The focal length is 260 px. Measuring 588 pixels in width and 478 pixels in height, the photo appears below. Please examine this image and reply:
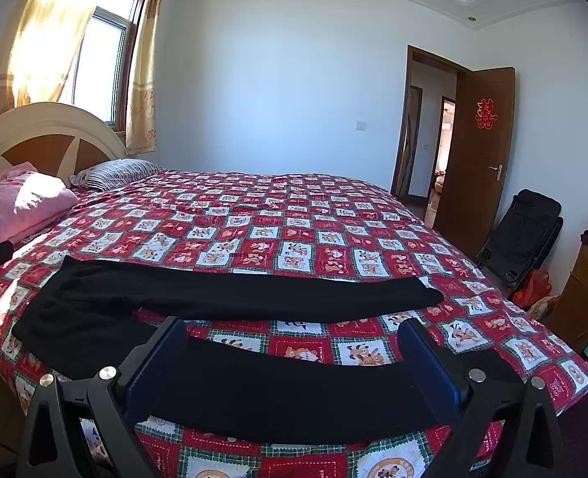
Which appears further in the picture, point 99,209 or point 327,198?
point 327,198

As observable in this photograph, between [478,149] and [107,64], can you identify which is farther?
[478,149]

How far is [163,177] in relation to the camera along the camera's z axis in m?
1.417

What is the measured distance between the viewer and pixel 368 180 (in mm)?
2552

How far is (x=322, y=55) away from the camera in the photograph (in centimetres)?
202.1

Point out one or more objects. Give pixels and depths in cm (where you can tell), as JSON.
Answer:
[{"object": "open brown door", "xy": [475, 158], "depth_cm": 210.6}, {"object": "pants", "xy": [247, 291], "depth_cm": 45.5}, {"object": "black folding chair", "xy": [521, 229]}]

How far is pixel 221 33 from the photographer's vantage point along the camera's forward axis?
73.21 inches

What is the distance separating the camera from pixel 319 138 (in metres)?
2.376

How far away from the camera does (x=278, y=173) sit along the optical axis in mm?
2495

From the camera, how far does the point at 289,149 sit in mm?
2413

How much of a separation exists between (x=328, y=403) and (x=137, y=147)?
2134mm

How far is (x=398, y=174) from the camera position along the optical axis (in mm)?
2545

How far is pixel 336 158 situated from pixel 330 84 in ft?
2.540

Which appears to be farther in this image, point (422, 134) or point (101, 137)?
point (422, 134)

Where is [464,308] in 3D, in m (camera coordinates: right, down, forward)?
(0.350, 0.140, 0.425)

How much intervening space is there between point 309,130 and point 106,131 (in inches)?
71.73

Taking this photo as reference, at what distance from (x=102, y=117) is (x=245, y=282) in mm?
2007

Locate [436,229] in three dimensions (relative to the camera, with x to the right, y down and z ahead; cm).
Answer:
(183.8, -13.1, 293.4)
